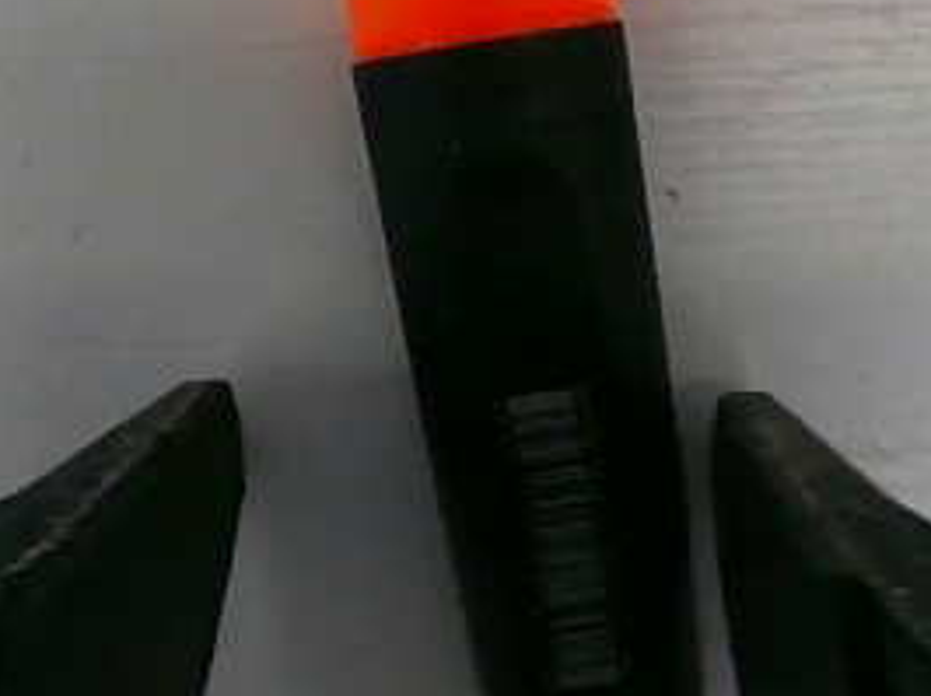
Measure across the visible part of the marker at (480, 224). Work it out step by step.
Real size ≈ 2.6 cm
Edge pixels: (387, 238), (644, 201)
Size in pixels = sqrt((644 - 387)^2 + (238 - 201)^2) = 260 px
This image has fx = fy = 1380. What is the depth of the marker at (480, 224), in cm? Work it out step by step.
Depth = focal length * real size / size in pixels = 1380 * 2.6 / 260 = 13.8 cm
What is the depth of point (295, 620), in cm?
15.4
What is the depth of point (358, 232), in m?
0.150
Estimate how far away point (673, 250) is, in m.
0.150
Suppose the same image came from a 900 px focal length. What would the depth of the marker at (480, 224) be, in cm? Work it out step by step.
Depth = focal length * real size / size in pixels = 900 * 2.6 / 260 = 9.0 cm
